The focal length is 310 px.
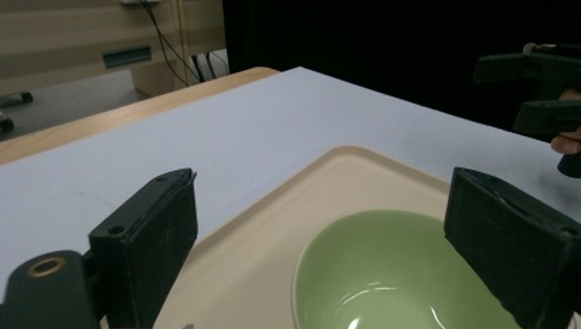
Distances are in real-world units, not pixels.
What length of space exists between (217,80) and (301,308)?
19.66 inches

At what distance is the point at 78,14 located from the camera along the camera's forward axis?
1091mm

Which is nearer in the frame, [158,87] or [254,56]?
[254,56]

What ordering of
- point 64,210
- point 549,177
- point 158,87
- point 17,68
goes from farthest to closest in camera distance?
point 158,87, point 17,68, point 549,177, point 64,210

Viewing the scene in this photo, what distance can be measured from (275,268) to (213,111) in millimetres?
268

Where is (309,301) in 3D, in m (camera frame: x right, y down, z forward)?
(0.010, 0.070, 0.157)

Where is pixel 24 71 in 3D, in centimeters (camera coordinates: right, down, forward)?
(-92.4, -32.3, 104.7)

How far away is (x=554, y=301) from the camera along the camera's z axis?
0.063 meters

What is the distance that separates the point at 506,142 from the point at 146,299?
476mm

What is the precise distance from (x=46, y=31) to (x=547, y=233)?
141.3 cm

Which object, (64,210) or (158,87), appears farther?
(158,87)

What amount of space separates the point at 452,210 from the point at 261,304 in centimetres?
14.4

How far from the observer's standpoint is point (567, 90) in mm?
279

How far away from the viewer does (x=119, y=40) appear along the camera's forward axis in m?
1.232

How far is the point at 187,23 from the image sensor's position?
1.412 m

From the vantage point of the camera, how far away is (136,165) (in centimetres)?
30.9

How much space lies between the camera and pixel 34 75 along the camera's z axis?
1.073m

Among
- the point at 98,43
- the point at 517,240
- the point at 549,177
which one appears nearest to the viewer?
the point at 517,240

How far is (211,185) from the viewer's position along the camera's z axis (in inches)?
11.55

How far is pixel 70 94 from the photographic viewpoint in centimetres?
171.1

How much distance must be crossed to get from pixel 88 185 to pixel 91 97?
1.746 m

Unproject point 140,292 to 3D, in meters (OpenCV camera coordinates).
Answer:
(-0.032, 0.027, 0.064)
